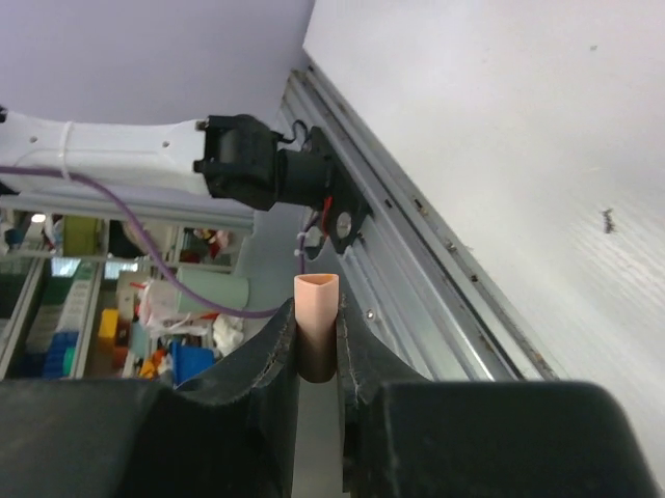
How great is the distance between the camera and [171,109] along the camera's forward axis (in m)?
0.67

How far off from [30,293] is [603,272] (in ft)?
8.48

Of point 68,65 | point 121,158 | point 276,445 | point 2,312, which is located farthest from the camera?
point 2,312

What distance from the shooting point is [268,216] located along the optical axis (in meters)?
0.71

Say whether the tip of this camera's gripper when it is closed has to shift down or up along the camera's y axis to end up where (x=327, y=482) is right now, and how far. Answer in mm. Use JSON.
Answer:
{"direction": "down", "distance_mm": 206}

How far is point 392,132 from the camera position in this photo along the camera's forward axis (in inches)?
14.92

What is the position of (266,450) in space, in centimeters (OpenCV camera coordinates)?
(-1.1, 3.2, 6.5)

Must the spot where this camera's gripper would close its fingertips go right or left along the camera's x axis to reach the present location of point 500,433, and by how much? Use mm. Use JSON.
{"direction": "right", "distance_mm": 18}

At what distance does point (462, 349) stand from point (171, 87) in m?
0.60

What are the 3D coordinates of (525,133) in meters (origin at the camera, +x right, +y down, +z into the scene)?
(0.113, -0.070, 0.240)

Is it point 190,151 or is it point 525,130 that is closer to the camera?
point 525,130

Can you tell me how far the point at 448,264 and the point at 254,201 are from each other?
0.23 meters

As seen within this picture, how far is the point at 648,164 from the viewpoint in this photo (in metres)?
0.18

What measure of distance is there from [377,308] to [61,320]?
222.1cm

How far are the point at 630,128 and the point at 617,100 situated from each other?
17 millimetres

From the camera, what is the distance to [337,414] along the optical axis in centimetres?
40.4

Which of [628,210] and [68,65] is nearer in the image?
[628,210]

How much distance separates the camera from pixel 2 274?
7.272 feet

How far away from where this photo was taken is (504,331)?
0.798 feet

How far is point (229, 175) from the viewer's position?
39.8 cm

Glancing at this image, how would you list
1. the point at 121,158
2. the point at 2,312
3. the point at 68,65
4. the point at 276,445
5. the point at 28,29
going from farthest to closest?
the point at 2,312
the point at 68,65
the point at 28,29
the point at 121,158
the point at 276,445

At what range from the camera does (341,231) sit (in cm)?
44.8

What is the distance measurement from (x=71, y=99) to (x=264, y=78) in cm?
29.5

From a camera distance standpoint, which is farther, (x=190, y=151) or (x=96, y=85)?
(x=96, y=85)

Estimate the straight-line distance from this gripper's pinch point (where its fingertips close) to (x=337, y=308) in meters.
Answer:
0.03

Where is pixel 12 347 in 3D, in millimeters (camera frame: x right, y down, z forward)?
(-1543, 458, 1946)

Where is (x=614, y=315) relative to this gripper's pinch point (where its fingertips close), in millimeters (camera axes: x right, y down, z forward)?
(133, 10, 36)
